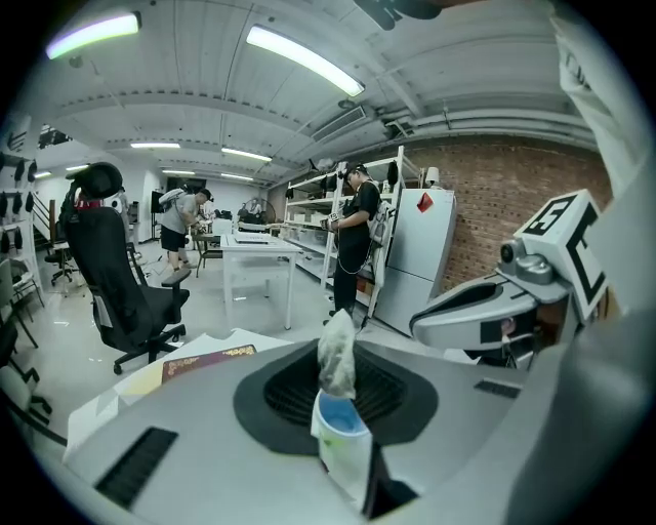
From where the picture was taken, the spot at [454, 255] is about 1.52 m away.
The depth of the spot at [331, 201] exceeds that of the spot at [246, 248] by 1.32 m.
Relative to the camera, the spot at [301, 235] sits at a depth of 3.00 m.
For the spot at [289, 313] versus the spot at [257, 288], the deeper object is the spot at [257, 288].
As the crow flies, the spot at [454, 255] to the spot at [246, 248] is 2.11 m.
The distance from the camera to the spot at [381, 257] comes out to 1.41 m.
